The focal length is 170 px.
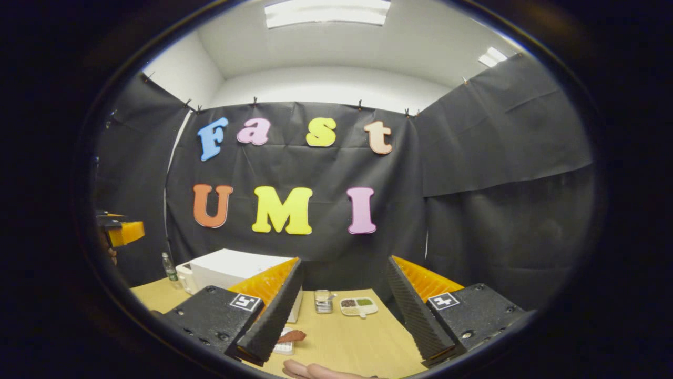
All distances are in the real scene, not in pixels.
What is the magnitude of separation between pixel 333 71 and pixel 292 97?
3.083 ft

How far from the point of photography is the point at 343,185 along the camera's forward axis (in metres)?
1.00

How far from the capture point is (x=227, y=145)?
92.7cm

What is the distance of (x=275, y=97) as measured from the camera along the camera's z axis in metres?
1.06

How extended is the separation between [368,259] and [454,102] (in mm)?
1233

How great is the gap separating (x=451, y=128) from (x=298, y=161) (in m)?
0.98

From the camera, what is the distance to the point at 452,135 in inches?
30.14

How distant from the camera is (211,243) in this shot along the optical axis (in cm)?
80.4

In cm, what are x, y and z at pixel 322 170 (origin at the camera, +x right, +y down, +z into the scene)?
(-9.5, -15.6, 101.7)

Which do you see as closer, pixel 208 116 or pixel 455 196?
pixel 455 196

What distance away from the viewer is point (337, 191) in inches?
39.12

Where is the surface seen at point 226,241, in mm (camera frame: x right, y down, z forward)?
(-684, 344, 834)

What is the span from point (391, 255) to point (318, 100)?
4.528 ft

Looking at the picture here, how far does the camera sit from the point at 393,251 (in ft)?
3.10

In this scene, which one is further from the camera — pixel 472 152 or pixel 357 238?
pixel 357 238

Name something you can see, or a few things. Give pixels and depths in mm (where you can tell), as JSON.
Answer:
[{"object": "small metal container", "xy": [322, 301], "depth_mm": 577}, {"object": "divided dish", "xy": [358, 305], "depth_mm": 594}, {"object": "small white tray", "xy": [284, 346]}]

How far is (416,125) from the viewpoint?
3.643 ft

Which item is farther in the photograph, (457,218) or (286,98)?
(286,98)
